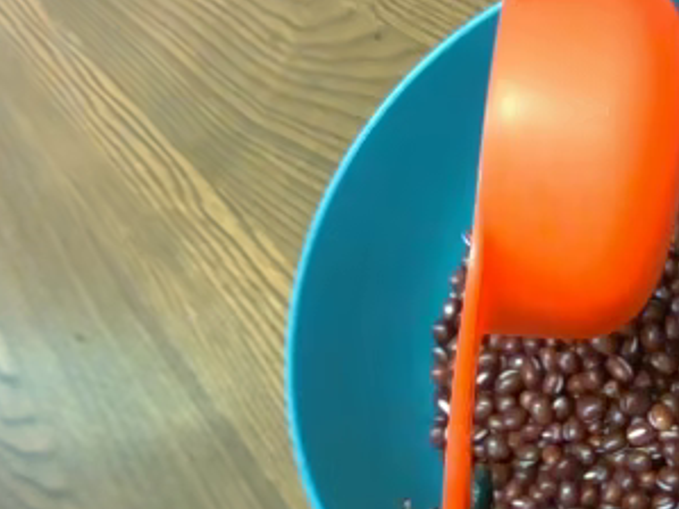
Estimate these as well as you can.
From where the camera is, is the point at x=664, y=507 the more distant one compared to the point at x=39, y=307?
no
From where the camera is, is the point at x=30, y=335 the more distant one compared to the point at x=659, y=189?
yes
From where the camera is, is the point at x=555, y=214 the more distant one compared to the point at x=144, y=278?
no
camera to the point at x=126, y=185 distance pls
18.5 inches
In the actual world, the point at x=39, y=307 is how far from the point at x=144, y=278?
3.7 inches
